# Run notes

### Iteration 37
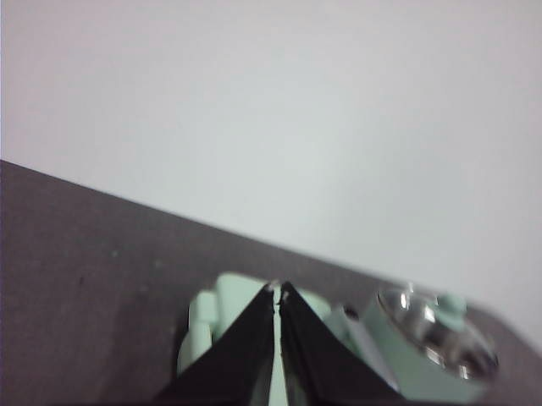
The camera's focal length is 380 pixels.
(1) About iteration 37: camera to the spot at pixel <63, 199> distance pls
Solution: 0.625 m
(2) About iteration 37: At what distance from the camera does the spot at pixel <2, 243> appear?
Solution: 0.476 m

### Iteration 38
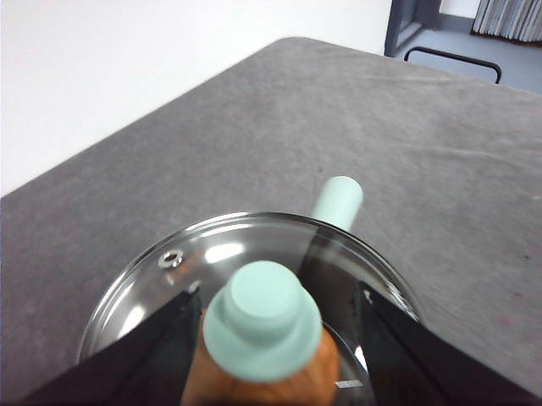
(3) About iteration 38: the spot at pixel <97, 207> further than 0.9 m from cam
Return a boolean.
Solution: false
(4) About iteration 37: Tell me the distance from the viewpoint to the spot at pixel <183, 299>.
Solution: 0.538 m
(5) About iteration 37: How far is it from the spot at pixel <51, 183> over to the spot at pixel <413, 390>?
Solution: 0.626 m
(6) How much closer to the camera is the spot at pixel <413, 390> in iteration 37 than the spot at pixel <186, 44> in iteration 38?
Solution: 0.197 m
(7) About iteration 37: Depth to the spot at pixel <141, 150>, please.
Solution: 0.703 m
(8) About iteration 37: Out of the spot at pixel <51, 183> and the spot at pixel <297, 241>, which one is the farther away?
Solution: the spot at pixel <297, 241>
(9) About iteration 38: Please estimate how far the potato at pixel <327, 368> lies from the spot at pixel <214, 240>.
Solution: 0.096 m
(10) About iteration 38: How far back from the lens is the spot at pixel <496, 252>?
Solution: 0.399 m
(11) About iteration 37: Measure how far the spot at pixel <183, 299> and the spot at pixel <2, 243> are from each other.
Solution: 0.233 m
